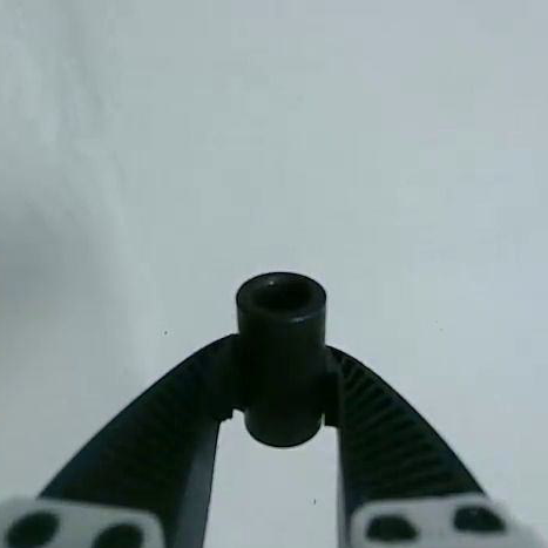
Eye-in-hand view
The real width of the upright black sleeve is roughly 1.0 inches.
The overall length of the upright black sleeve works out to 1.7 inches.
